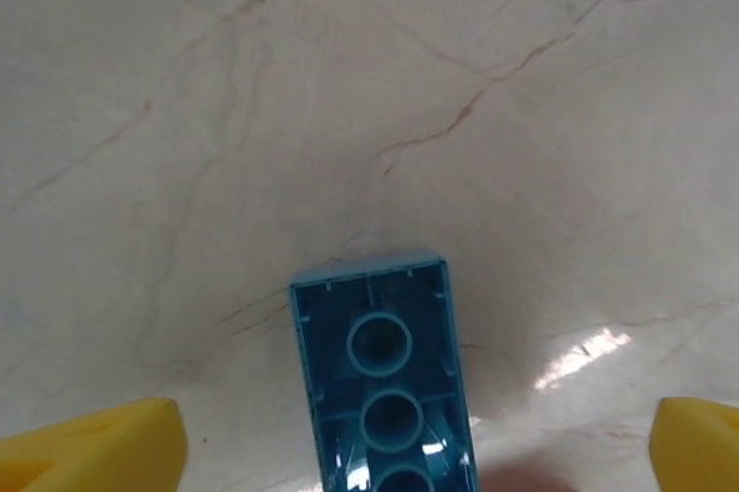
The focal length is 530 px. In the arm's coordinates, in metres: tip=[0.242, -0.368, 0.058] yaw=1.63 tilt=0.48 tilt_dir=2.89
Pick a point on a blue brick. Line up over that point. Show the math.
Blue brick: at (373, 319)
Spot straight below the gripper: (404, 397)
Gap right in the picture ≈ -0.007 m
Gap up in the picture ≈ 0.016 m
Picture right, in the arm's axes = (cos(yaw), sin(yaw)) = (cos(1.63), sin(1.63)) = (-0.059, 0.998)
Picture up, in the arm's axes = (-sin(yaw), cos(yaw)) = (-0.998, -0.059)
Move = gap right · picture right + gap up · picture up = -0.007 · (-0.059, 0.998) + 0.016 · (-0.998, -0.059) = (-0.016, -0.008) m
Goal = tip + move = (0.242, -0.368) + (-0.016, -0.008) = (0.226, -0.376) m
Distance to move = √((-0.016)² + (-0.008)²) = 0.018 m
Already lined up (within 0.02 m)? 0.018 < 0.02, so yes
